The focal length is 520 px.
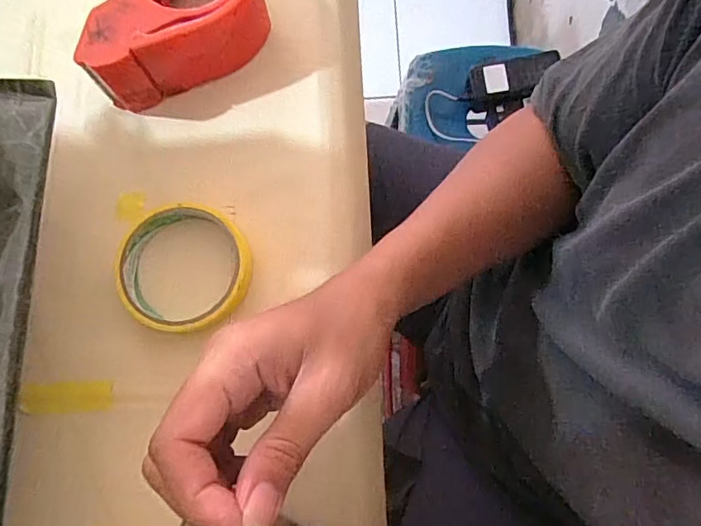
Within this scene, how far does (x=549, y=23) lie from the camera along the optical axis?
1.024 m

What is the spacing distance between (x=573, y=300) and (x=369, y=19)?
1.308 meters

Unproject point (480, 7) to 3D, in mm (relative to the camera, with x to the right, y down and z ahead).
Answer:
(342, -668, 1319)

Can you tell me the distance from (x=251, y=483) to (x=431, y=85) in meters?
0.655

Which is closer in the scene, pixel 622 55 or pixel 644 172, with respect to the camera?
pixel 644 172

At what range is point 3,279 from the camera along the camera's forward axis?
0.289 metres

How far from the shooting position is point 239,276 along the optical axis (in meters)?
0.359

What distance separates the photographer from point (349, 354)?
251 millimetres

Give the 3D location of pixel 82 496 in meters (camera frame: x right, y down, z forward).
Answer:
(-0.179, 0.156, 0.360)

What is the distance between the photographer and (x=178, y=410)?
0.722 feet

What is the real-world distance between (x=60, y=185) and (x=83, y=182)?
15 millimetres

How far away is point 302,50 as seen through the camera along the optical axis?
1.331 ft

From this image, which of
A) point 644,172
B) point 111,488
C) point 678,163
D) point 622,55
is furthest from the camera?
point 111,488

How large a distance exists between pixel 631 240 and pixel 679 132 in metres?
0.056

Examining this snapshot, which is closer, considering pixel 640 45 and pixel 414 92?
pixel 640 45

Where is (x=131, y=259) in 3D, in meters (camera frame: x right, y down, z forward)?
(-0.152, -0.003, 0.369)

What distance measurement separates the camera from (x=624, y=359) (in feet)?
0.879

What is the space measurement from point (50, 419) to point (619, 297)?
371 millimetres

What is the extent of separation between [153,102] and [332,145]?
0.460 feet

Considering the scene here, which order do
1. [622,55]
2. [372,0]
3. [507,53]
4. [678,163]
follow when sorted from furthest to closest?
[372,0]
[507,53]
[622,55]
[678,163]

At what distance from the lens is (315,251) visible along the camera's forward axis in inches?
14.82

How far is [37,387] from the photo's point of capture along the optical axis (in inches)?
14.53

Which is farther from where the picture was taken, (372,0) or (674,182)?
(372,0)
